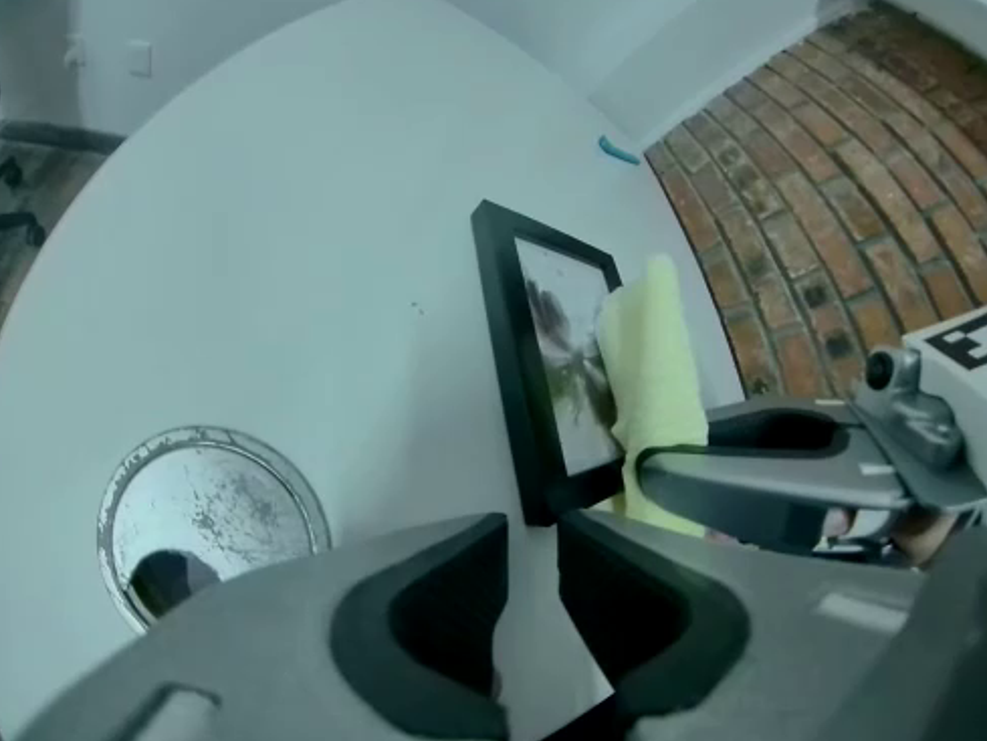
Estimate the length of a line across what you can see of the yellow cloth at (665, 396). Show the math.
True span ≈ 3.9 cm
Edge pixels: (613, 398), (698, 396)
Span in the image = √((698 - 613)² + (398 - 396)²) = 85 px
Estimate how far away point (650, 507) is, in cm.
12.7
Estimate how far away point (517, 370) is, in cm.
12.1
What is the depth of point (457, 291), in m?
0.129
